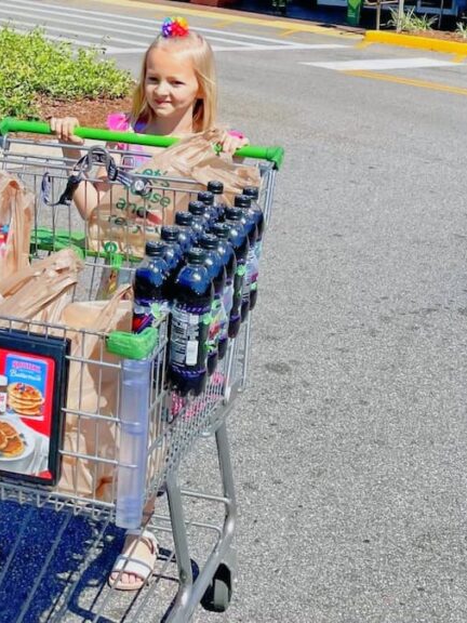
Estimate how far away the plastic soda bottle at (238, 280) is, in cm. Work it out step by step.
Edges: (233, 207), (237, 334)
Physical span ≈ 32.5 cm
Apparent span = sqrt((237 - 233)^2 + (334 - 207)^2) = 127 px
Focal length ≈ 1250 px
Depth = focal length * physical span / apparent span = 1250 * 32.5 / 127 = 319.9 cm
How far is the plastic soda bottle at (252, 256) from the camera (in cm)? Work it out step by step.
Edges: (244, 188), (255, 306)
Physical span ≈ 31.6 cm
Apparent span = sqrt((255 - 244)^2 + (306 - 188)^2) = 119 px
Depth = focal length * physical span / apparent span = 1250 * 31.6 / 119 = 331.9 cm
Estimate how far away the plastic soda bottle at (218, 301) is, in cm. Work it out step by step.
Edges: (208, 233), (215, 370)
Physical span ≈ 32.7 cm
Apparent span = sqrt((215 - 208)^2 + (370 - 233)^2) = 137 px
Depth = focal length * physical span / apparent span = 1250 * 32.7 / 137 = 298.4 cm
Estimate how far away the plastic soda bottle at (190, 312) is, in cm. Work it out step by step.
Edges: (195, 247), (184, 395)
Physical span ≈ 34.0 cm
Apparent span = sqrt((195 - 184)^2 + (395 - 247)^2) = 148 px
Depth = focal length * physical span / apparent span = 1250 * 34.0 / 148 = 287.2 cm
